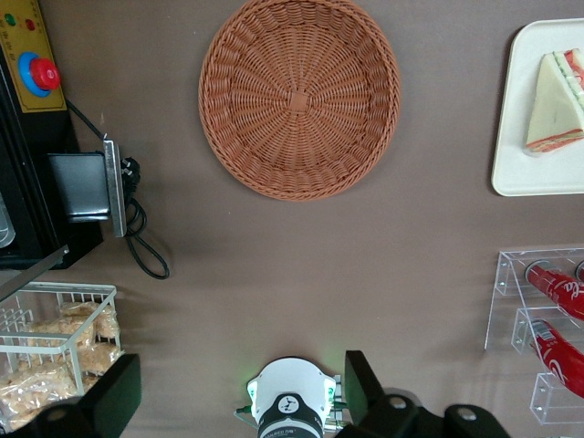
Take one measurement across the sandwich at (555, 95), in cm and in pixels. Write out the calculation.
Real span ~ 14.4 cm
Edge pixels: (555, 52), (555, 149)
Span in pixels = 149 - 52 = 97 px
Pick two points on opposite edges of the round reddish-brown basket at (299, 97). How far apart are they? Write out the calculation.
Real span ~ 29.1 cm
Edge pixels: (200, 100), (399, 100)
Span in pixels = 399 - 200 = 199 px
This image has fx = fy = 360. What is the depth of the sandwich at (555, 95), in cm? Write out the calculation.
Distance = focal length * real span / span in pixels = 360 * 14.4 / 97 = 53.4 cm
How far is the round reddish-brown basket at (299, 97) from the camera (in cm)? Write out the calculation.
Distance = focal length * real span / span in pixels = 360 * 29.1 / 199 = 52.6 cm
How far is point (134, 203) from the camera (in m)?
0.61
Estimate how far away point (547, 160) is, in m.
0.58
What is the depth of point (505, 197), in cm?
61.0
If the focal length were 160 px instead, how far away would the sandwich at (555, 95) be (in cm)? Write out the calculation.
Distance = focal length * real span / span in pixels = 160 * 14.4 / 97 = 23.8 cm
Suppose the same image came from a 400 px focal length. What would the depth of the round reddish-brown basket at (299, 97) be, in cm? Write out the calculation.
Distance = focal length * real span / span in pixels = 400 * 29.1 / 199 = 58.5 cm
